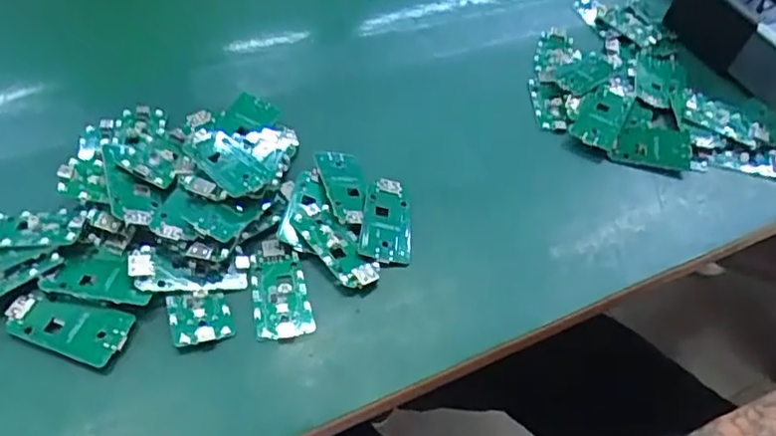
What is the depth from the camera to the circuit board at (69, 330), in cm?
33.2
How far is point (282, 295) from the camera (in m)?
0.358
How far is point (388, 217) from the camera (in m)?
0.396
